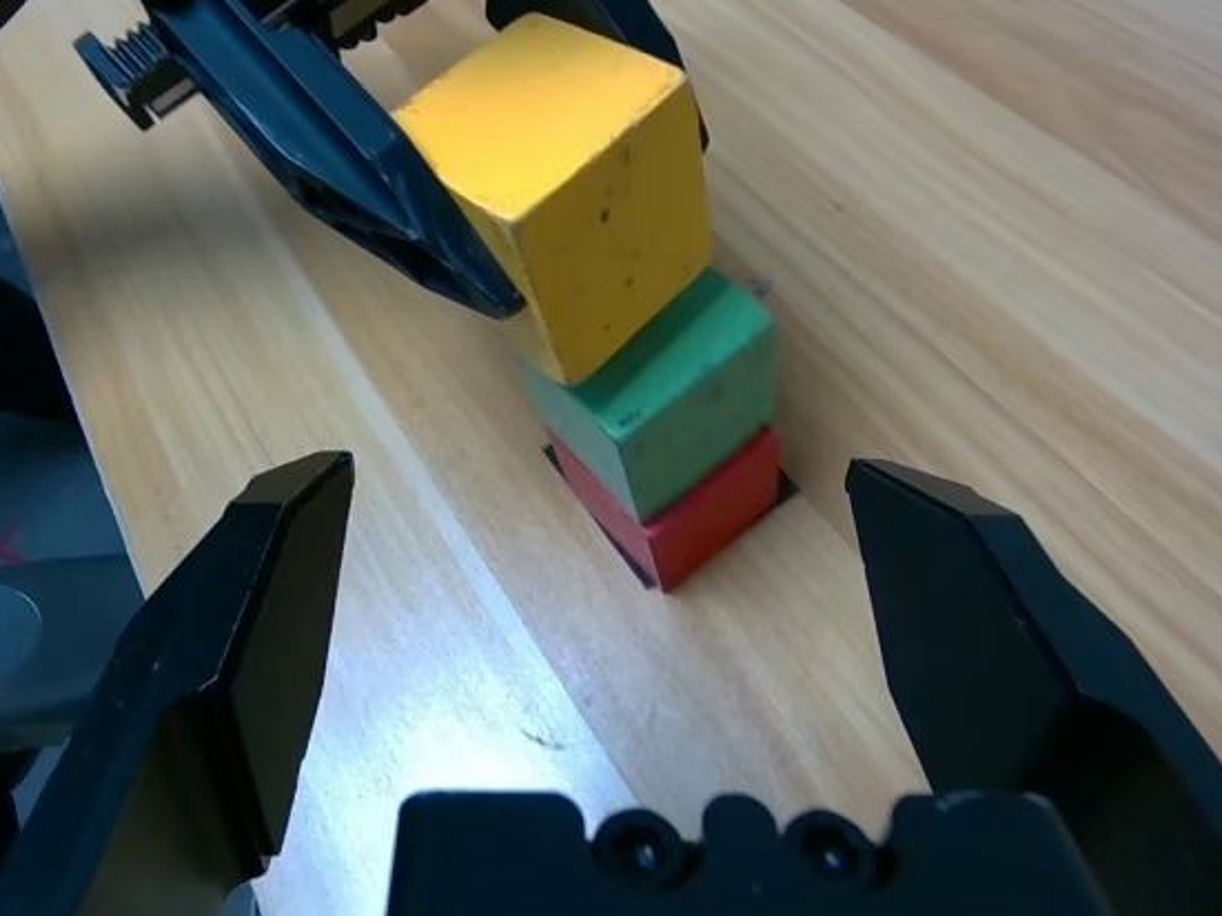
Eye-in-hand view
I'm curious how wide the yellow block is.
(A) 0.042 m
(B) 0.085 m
A
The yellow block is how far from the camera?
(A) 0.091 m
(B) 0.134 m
B
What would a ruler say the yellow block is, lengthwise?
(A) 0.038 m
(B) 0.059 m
B
